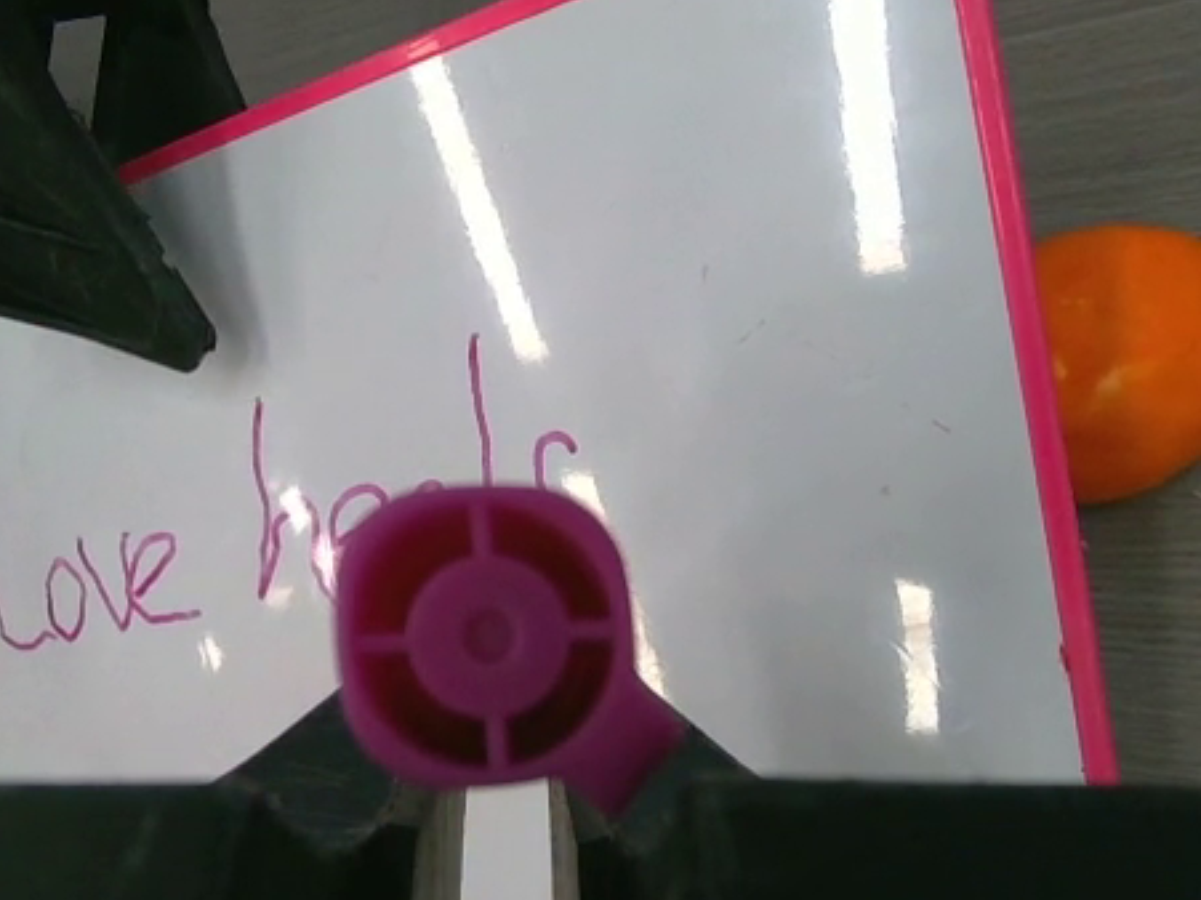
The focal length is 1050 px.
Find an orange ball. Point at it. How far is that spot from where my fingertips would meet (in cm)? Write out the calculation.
Where the fingertips would meet: pixel (508, 612), depth ≈ 14.9 cm
Orange ball: pixel (1159, 334), depth ≈ 26.8 cm
Ahead = object depth − fingertip depth = 26.8 − 14.9 = 11.9 cm
Right of the fingertips ≈ 16.7 cm
Down from the fingertips ≈ -5.7 cm
Total distance = √(ahead² + right² + down²) = √(11.9² + 16.7² + (-5.7)²) = 21.3 cm
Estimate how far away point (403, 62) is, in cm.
24.2
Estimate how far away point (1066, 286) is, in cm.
28.2
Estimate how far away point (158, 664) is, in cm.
32.0
